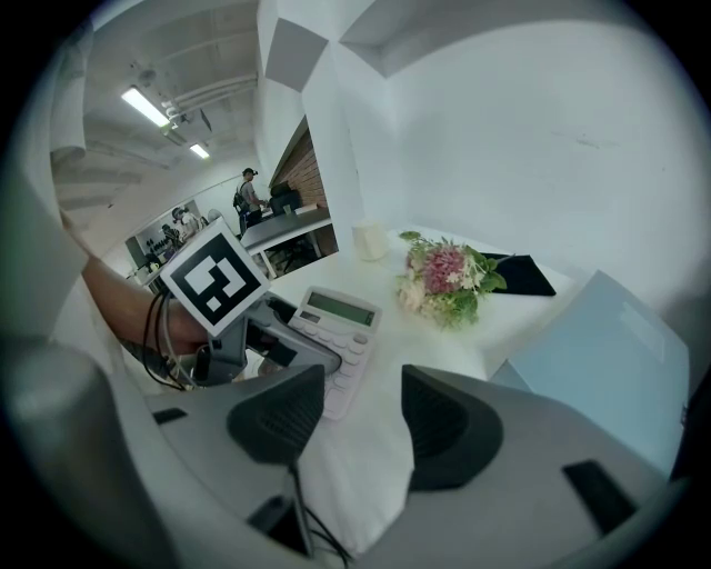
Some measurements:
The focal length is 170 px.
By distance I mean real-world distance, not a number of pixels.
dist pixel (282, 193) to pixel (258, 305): 2644 millimetres
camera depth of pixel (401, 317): 257 millimetres
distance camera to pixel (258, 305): 147 millimetres
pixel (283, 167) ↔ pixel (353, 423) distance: 3104 millimetres
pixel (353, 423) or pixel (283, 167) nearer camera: Pixel (353, 423)
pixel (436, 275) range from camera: 209 millimetres
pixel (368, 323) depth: 207 millimetres
